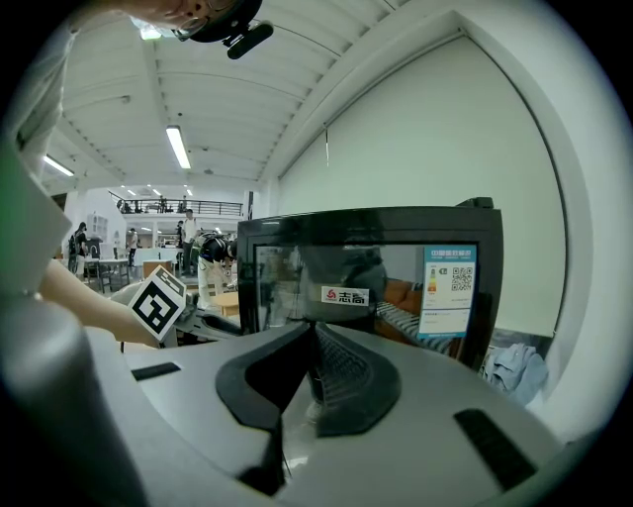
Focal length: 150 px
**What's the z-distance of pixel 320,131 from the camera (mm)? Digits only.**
1662

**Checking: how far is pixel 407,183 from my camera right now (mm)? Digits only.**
848

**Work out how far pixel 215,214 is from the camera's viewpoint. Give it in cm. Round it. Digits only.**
493

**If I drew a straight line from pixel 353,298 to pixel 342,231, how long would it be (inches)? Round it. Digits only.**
3

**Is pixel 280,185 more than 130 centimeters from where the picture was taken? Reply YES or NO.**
YES

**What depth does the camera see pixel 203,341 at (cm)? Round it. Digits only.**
16

